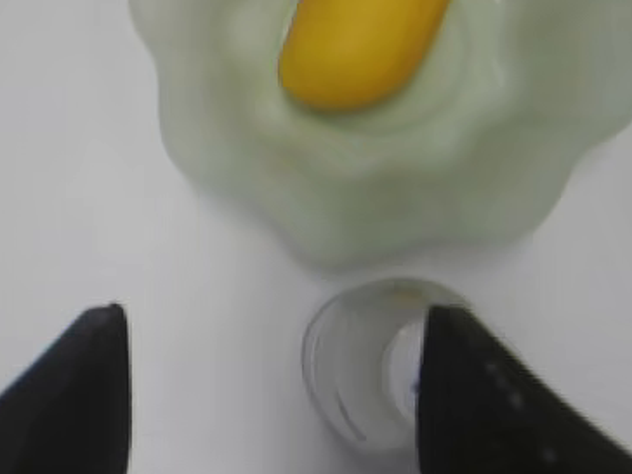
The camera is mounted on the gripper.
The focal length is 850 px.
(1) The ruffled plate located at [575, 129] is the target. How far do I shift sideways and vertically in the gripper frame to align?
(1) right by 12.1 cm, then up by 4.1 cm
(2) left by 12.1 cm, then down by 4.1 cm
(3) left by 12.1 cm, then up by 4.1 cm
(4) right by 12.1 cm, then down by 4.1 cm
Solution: 4
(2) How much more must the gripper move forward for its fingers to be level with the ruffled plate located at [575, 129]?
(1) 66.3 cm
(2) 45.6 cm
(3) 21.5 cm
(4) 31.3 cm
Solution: 3
